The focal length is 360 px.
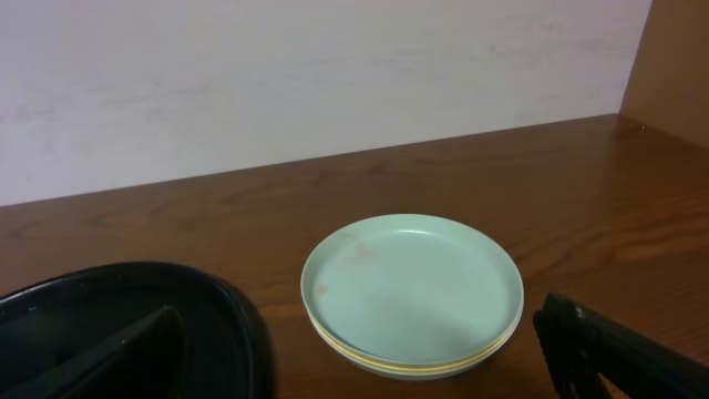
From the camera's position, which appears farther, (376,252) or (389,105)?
(389,105)

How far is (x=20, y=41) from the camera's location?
1.593 feet

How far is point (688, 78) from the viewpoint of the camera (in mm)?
526

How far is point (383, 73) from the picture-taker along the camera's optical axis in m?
0.565

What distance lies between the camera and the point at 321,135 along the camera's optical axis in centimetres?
60.3

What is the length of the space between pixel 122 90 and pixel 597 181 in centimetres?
67.8

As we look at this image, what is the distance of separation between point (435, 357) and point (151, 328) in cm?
23.3

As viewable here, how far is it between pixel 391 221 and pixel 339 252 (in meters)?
0.071

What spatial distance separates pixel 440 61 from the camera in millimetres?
566

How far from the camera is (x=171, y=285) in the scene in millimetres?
357

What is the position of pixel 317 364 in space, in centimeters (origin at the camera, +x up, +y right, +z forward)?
(-12.9, -2.6, 27.8)

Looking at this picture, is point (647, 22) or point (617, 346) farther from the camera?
point (647, 22)

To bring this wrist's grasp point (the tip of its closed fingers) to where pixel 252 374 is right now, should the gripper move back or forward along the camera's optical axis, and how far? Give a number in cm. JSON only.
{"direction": "forward", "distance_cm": 16.9}

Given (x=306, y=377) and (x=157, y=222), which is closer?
(x=306, y=377)

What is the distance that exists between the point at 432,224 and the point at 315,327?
165 millimetres

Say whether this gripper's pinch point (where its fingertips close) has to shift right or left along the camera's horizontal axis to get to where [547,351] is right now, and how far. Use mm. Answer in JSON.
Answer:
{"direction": "right", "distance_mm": 46}

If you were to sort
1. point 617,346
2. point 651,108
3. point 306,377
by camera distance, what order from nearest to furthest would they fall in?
point 617,346, point 306,377, point 651,108

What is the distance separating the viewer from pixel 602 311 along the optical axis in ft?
0.947

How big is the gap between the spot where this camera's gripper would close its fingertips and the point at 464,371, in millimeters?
200

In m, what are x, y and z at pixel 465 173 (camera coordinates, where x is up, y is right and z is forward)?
(0.036, 0.166, 0.520)

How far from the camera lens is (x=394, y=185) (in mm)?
510

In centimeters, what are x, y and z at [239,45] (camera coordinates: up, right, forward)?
(22.1, -16.2, 52.0)

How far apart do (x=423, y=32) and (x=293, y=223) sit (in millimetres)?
347

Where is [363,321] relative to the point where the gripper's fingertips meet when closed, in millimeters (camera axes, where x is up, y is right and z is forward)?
(-70, 11, 210)

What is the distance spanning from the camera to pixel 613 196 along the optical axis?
1.412 feet

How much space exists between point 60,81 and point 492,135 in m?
0.678

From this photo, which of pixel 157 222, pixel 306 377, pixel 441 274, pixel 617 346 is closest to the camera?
pixel 617 346
